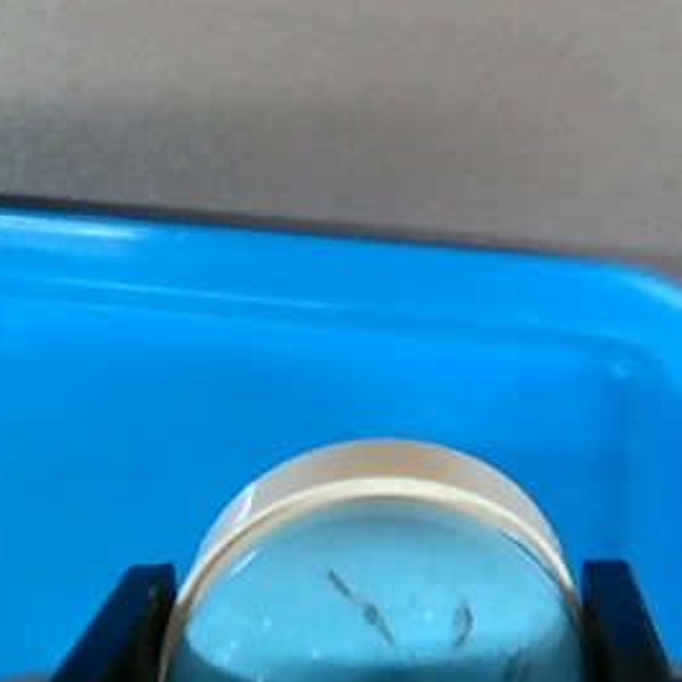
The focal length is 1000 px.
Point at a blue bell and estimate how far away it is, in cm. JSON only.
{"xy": [378, 647], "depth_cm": 11.7}
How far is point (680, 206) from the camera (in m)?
0.21
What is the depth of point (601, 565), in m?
0.15
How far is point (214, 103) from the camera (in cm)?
22.0
